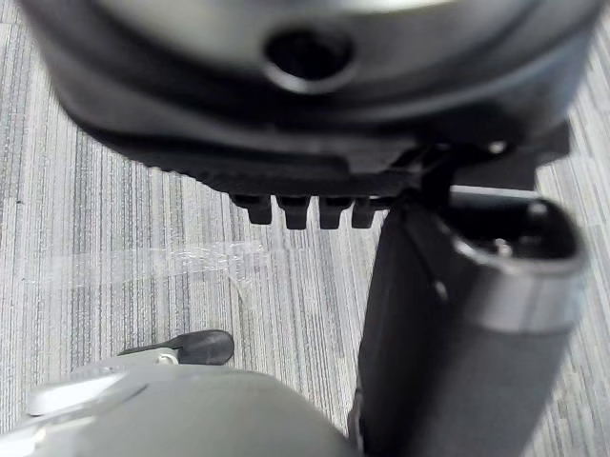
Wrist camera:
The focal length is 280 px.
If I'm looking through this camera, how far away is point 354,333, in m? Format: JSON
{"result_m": 0.612}
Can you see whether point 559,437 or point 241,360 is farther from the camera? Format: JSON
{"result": "point 559,437"}
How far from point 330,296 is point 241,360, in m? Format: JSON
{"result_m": 0.213}
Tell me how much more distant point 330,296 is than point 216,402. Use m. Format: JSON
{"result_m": 0.501}
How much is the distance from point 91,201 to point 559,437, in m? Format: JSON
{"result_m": 1.225}
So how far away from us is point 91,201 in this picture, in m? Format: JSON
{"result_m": 0.524}
